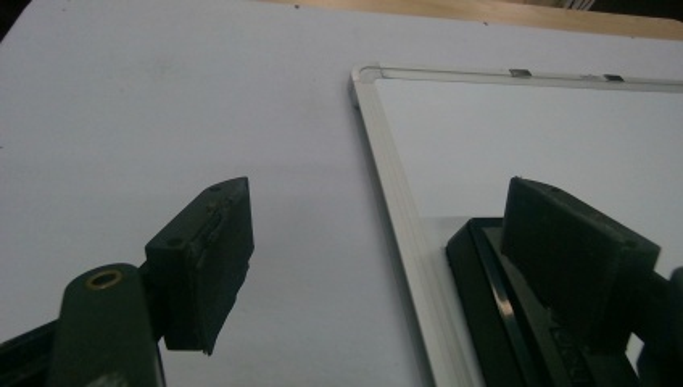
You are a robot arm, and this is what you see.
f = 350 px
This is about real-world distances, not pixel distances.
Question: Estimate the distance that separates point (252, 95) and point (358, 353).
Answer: ~179 millimetres

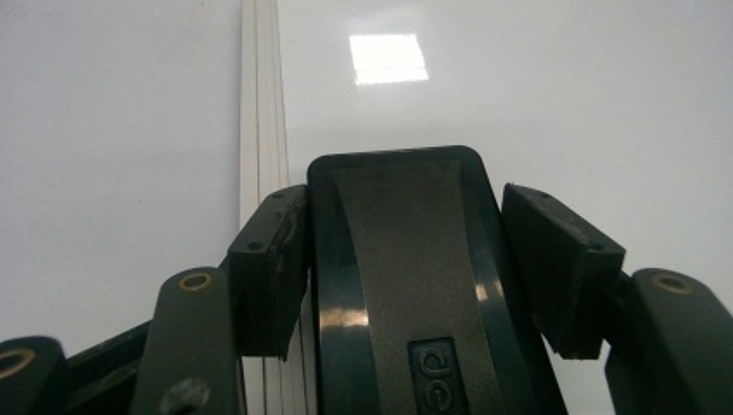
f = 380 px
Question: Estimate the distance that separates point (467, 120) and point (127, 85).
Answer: ~156 millimetres

